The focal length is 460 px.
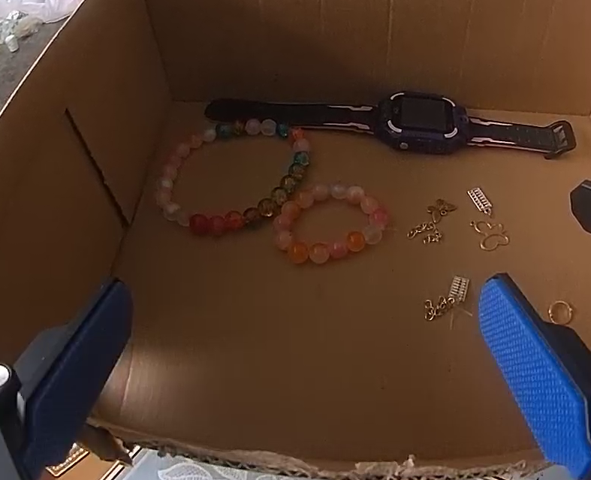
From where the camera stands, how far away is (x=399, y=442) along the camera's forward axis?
0.190 metres

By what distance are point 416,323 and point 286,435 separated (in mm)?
81

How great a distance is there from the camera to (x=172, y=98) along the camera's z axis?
0.310 metres

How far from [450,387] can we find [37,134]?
21.1 centimetres

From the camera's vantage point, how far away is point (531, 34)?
24.1 centimetres

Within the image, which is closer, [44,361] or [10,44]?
[44,361]

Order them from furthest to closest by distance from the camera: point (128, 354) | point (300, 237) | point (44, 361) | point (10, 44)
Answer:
point (10, 44) → point (300, 237) → point (128, 354) → point (44, 361)

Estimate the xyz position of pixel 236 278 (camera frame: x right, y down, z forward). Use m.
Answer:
(-0.030, 0.020, 0.240)

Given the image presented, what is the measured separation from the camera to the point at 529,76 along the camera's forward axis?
0.267 m

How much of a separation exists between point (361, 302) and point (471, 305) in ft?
0.183

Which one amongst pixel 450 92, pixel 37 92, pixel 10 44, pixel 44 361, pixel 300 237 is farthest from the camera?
pixel 10 44

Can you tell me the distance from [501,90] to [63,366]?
0.298m

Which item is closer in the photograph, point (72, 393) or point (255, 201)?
point (72, 393)

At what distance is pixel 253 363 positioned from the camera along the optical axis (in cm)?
21.5

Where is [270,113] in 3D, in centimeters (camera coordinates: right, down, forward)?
(-1.6, -8.2, 29.6)

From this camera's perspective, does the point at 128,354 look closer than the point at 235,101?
Yes

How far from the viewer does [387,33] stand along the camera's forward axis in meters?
0.256

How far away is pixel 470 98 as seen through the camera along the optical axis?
289 mm

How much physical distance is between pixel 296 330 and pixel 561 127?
216 mm

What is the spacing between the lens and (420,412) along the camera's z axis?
0.196 metres

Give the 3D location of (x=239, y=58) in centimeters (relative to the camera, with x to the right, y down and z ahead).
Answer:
(-3.7, -11.5, 28.0)

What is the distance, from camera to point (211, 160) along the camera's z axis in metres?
0.283

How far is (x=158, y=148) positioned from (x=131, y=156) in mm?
37
